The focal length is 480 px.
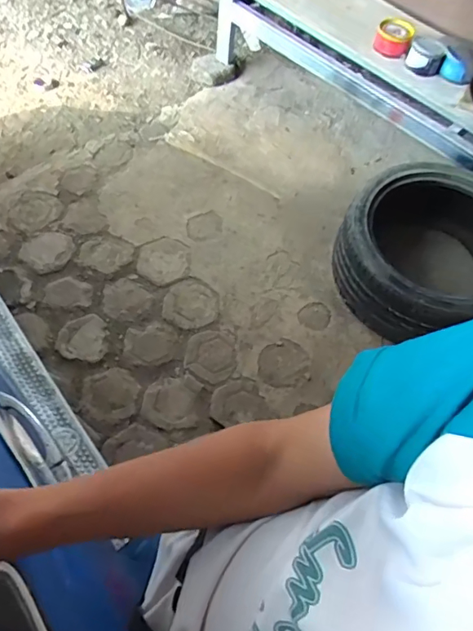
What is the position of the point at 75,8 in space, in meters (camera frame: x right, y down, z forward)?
(-0.811, -1.546, 2.436)

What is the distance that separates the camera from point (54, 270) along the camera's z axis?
1697mm

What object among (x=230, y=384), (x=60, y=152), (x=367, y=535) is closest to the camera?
(x=367, y=535)

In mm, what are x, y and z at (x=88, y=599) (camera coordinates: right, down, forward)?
(-147, 282, 481)

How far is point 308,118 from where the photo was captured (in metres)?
2.077

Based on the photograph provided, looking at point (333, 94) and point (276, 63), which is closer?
point (333, 94)

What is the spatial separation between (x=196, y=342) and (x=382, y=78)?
1.103 meters

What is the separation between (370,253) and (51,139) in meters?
1.424

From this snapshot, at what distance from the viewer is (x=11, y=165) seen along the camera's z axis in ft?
6.450

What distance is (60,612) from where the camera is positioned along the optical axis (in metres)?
0.463

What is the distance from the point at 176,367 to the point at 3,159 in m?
1.168

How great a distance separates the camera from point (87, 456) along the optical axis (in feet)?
3.964

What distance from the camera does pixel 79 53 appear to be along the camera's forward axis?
2.334m

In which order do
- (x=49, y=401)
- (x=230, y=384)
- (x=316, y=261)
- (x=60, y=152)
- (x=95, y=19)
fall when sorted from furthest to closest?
(x=95, y=19), (x=60, y=152), (x=316, y=261), (x=230, y=384), (x=49, y=401)

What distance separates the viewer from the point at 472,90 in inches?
58.15

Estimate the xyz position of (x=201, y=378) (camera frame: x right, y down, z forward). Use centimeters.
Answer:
(-11.1, 19.7, 151.2)

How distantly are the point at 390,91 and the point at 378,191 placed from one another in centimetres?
41.7

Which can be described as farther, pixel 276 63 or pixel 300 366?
pixel 276 63

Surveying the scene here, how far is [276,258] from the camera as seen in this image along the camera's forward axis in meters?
1.819

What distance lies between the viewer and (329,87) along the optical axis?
1777mm

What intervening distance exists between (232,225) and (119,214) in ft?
1.390

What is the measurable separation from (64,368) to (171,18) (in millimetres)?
1893

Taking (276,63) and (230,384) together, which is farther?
(276,63)
